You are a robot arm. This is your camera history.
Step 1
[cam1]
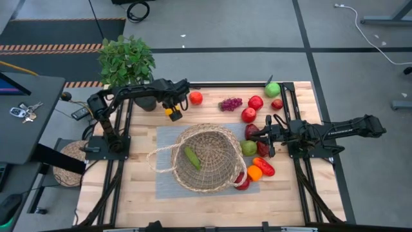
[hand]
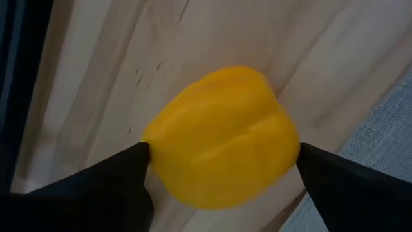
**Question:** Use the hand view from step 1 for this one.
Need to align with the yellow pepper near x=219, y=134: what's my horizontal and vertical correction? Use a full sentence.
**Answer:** To line the gripper up with the yellow pepper near x=219, y=134, it should move 5 millimetres to the left and 15 millimetres up.

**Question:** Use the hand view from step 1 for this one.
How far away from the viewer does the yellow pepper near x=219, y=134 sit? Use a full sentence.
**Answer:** The scene depth at the yellow pepper near x=219, y=134 is 96 millimetres.

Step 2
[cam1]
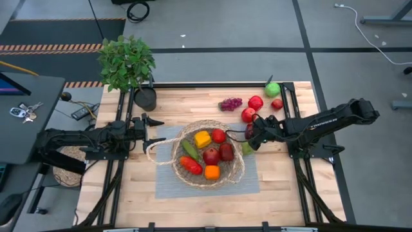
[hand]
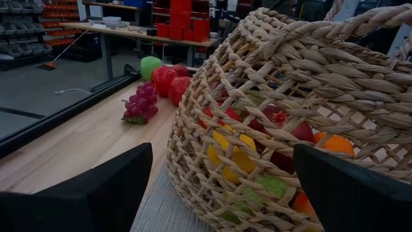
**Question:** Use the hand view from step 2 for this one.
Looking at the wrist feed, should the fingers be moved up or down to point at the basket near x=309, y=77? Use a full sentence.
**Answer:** To face the basket near x=309, y=77 head-on, the arm should shift in its camera frame up.

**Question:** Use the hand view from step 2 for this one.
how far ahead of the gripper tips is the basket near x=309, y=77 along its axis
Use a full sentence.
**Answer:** Depth-wise, along the approach, the basket near x=309, y=77 lies in front of the fingers by 42 millimetres.

